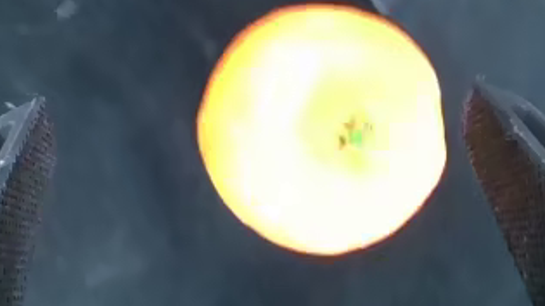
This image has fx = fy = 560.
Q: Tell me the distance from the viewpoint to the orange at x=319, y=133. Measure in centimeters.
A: I'd say 14.9 cm.
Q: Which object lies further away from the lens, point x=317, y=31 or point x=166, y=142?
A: Point x=166, y=142 is farther.
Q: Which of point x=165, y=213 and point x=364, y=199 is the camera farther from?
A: Point x=165, y=213 is further away.
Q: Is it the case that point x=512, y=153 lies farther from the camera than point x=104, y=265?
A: nope
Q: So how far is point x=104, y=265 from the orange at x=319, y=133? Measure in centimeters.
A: The distance is about 8.8 cm.
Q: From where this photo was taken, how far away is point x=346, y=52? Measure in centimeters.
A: 15.4 cm from the camera.
